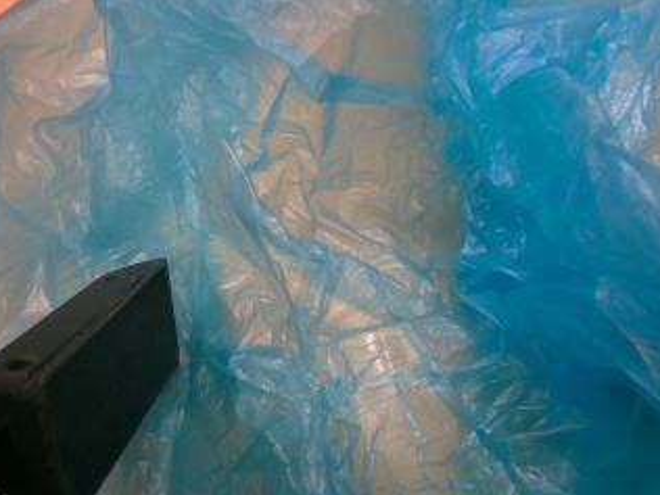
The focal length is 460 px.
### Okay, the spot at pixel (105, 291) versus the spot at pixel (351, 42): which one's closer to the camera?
The spot at pixel (105, 291)

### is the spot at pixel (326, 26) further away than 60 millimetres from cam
Yes

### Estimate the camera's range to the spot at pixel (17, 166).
130 millimetres

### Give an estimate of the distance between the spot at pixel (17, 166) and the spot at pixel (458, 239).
121 millimetres

